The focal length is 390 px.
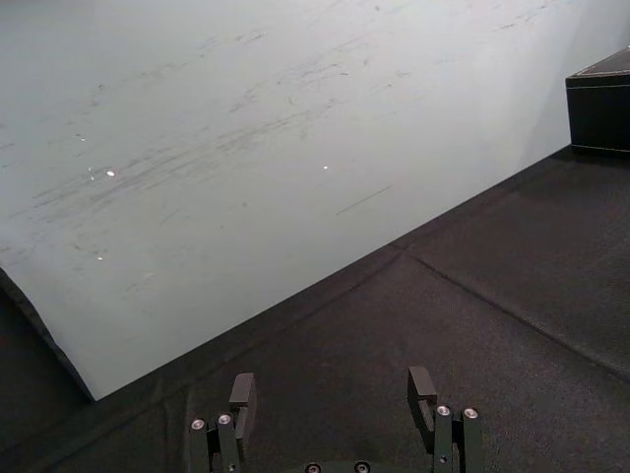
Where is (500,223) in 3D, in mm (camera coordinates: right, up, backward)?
(248, 18, -529)

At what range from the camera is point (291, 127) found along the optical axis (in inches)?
25.04

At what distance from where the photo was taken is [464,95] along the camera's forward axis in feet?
2.30

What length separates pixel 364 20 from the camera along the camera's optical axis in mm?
614

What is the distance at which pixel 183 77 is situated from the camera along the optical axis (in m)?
0.59

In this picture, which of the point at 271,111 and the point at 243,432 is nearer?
the point at 243,432

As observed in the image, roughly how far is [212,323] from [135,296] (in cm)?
13.7

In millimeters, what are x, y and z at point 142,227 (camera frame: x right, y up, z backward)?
(-285, 15, -631)

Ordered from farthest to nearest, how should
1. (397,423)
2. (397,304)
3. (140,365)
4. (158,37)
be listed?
(140,365)
(158,37)
(397,304)
(397,423)

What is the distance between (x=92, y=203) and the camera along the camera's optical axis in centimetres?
61.3

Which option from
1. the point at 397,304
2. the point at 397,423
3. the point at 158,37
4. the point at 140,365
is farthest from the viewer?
the point at 140,365

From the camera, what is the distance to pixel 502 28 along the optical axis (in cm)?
68.3

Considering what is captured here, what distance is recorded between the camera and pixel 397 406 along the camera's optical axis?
0.34 metres

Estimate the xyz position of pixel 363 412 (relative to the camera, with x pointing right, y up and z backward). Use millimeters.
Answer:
(40, -156, -346)

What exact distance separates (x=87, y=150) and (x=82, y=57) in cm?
13.4

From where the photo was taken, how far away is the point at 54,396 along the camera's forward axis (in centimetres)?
61.6

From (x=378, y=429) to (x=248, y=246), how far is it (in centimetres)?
41.4

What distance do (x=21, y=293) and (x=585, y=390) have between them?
0.75m

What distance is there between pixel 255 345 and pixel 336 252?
26.1 centimetres

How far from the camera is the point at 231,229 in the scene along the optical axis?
660mm

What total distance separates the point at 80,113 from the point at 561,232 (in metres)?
0.69

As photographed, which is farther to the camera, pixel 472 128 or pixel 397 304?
pixel 472 128

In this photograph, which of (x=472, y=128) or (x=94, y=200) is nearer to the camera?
(x=94, y=200)
